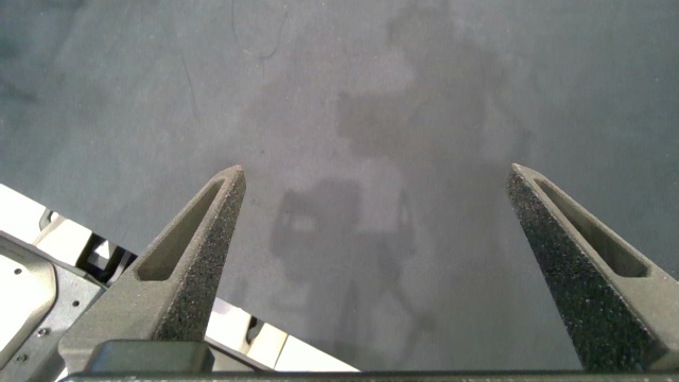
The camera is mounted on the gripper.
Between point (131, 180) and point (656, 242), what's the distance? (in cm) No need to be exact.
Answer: 49 cm.
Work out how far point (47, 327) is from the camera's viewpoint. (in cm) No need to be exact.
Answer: 35 cm.
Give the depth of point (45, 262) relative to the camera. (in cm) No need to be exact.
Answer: 36 cm.
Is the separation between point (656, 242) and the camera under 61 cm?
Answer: Yep.
